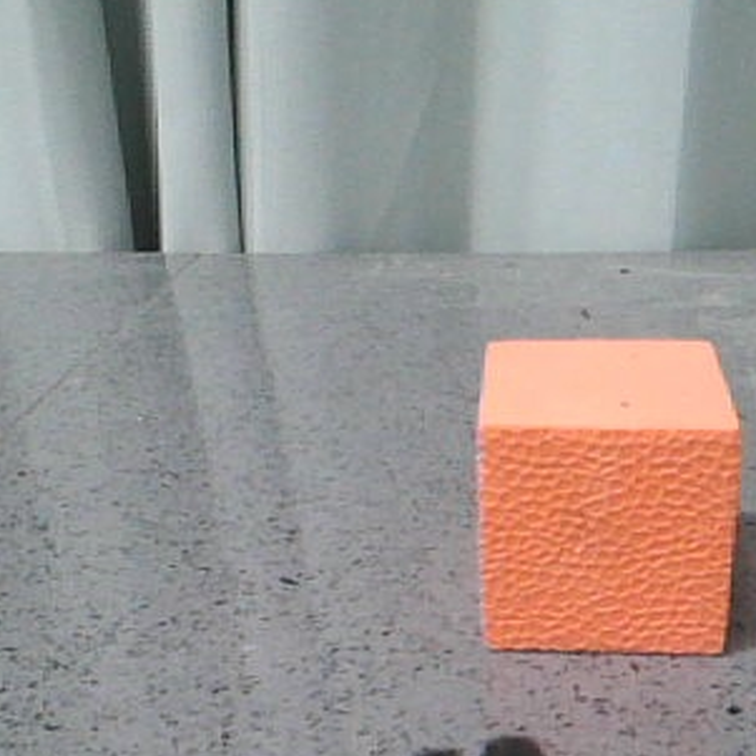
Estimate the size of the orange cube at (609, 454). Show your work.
Actual span ≈ 8.1 cm
Edge pixels: (609, 340), (609, 649)
Span in pixels = 649 − 340 = 309 px
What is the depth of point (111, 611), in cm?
32.5
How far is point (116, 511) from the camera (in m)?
0.381
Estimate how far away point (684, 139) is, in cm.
63.3
